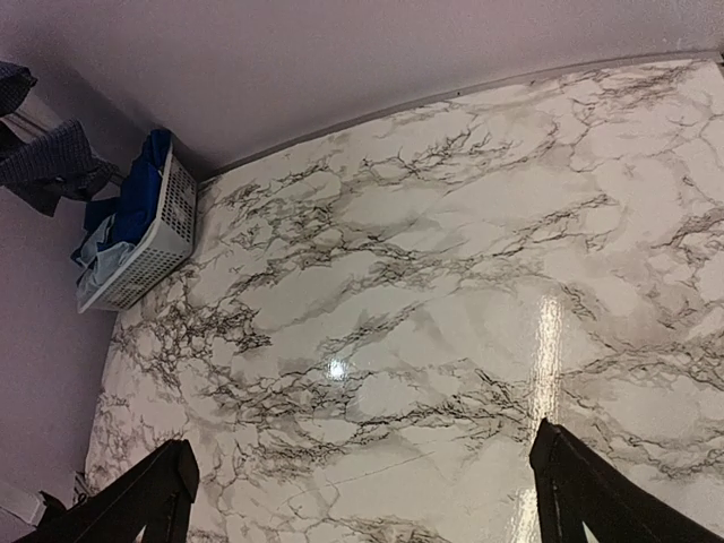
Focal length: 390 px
Prompt: Taking 700 mm as the threshold, is the spot at pixel (468, 430) beyond it from the camera? True or false?
Response: False.

Prompt: How far does the camera sit from the spot at pixel (313, 69)?
Response: 482 mm.

Prompt: the spot at pixel (316, 319) vs the spot at pixel (316, 154), which is further away
Response: The spot at pixel (316, 154).

Prompt: What's the distance between the spot at pixel (313, 69) and the spot at pixel (302, 353)?
Response: 370 mm.

Prompt: Is the camera more than 940 mm away from the spot at pixel (302, 353)? True or false?
Response: False.

Prompt: Tell me how far into the scene the spot at pixel (65, 37) sits, measured from the camera.
Response: 430 mm.

Prompt: Give me the range from the camera to the spot at pixel (48, 35).
Response: 422 mm.

